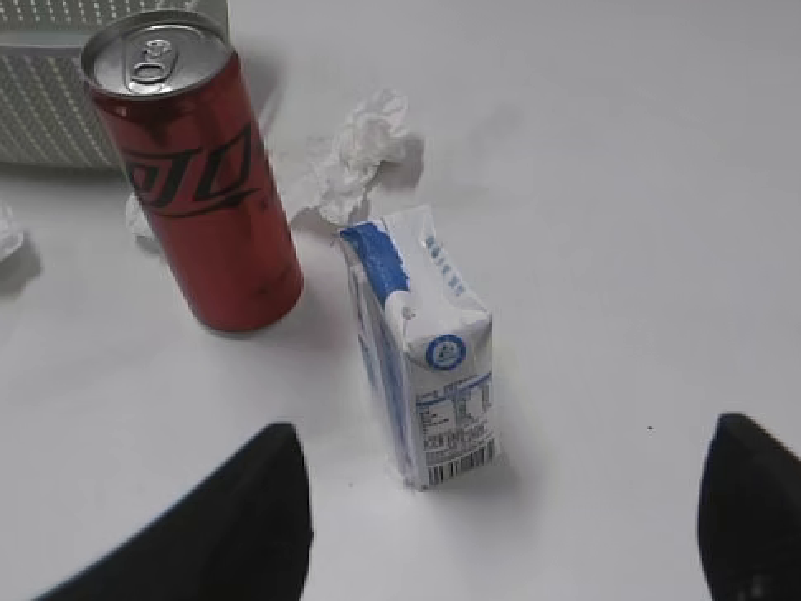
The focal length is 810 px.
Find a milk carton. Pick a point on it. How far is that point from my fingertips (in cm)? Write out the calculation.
Where the fingertips would meet: at (511, 486), depth ≈ 12.1 cm
Milk carton: at (425, 345), depth ≈ 27.3 cm
Ahead = object depth − fingertip depth = 27.3 − 12.1 = 15.2 cm
Right of the fingertips ≈ -3.0 cm
Down from the fingertips ≈ -1.6 cm
Straight-line distance = √(ahead² + right² + down²) = √(15.2² + (-3.0)² + (-1.6)²) = 15.6 cm
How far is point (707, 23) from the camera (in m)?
0.58
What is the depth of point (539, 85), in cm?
53.0
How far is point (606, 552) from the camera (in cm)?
33.1
